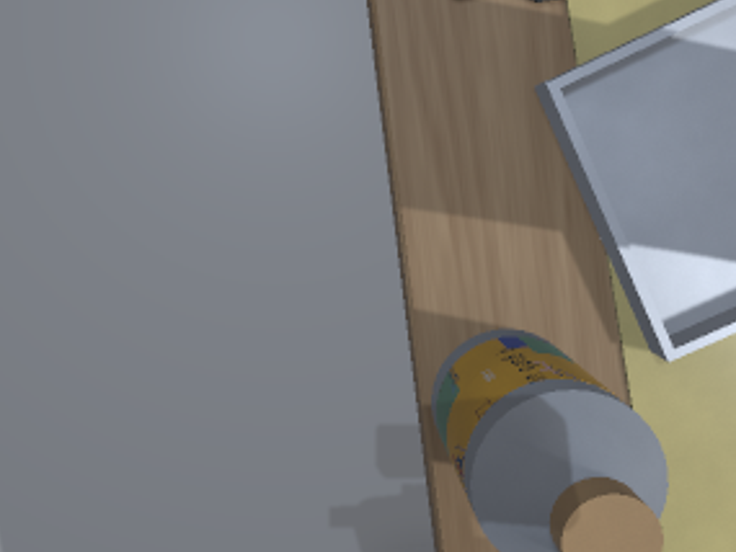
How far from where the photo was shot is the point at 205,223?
1.005 meters

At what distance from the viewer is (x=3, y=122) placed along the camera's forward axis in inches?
38.14

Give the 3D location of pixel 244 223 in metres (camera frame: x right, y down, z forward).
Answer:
(-0.154, -0.066, 1.008)

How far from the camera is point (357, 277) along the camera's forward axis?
3.372ft

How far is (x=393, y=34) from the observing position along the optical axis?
0.366 meters

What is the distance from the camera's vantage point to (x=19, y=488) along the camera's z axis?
1.041 m

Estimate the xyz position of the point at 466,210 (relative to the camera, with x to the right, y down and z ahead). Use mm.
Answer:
(43, -30, 380)

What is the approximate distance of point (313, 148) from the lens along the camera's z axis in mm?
1000

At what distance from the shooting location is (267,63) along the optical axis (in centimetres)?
98.0

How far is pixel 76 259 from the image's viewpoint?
1.001m
